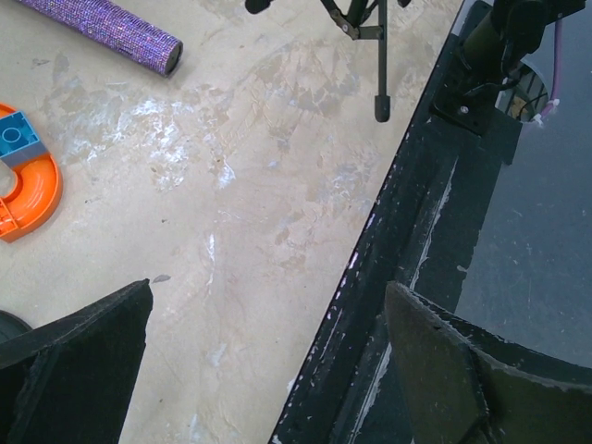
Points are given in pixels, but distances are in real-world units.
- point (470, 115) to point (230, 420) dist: 40.1 cm.
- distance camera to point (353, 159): 41.5 cm.
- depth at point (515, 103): 48.4 cm.
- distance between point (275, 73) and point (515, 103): 29.5 cm.
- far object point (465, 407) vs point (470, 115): Point (470, 115).
